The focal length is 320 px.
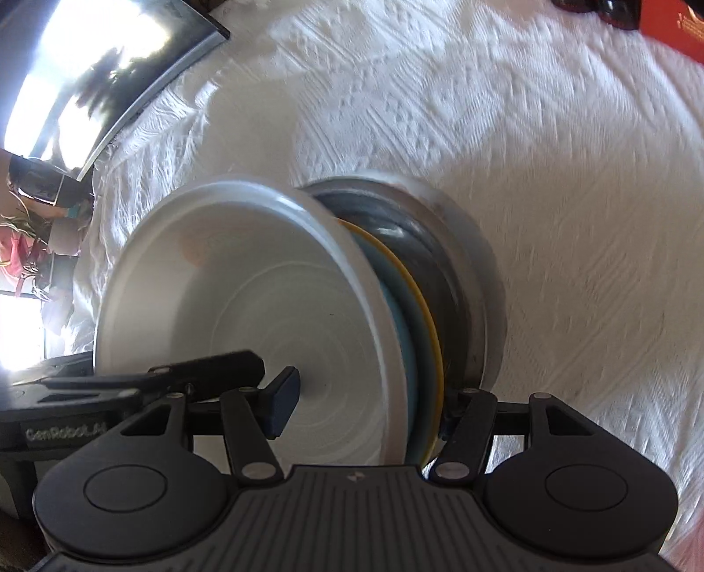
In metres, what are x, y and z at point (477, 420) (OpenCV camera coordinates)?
(0.031, 0.030, 0.074)

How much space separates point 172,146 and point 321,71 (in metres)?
0.199

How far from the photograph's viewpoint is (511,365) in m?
0.173

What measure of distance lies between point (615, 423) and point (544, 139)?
0.589 feet

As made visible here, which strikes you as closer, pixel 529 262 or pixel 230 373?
pixel 230 373

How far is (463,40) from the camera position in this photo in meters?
0.192

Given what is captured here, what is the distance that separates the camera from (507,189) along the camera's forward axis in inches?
7.22

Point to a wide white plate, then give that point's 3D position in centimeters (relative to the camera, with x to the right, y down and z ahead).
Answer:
[220,293], at (-6.3, -0.2, 14.7)

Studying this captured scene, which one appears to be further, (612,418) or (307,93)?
(307,93)

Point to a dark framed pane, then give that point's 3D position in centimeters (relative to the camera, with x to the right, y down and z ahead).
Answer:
(132, 79), at (-28.8, -28.4, 28.4)

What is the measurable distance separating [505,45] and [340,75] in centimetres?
14.8

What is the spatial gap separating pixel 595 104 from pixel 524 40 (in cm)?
7.8

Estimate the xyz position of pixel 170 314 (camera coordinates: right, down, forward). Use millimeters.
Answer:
(-86, 8, 138)

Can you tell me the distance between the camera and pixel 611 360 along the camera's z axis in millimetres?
141

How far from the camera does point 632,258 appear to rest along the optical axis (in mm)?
139

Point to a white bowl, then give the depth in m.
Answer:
(247,308), 0.151 m

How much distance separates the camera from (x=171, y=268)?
0.129 m

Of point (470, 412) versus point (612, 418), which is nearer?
point (470, 412)

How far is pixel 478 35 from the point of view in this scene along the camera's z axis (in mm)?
184

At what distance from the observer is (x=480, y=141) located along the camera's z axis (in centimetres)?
19.3
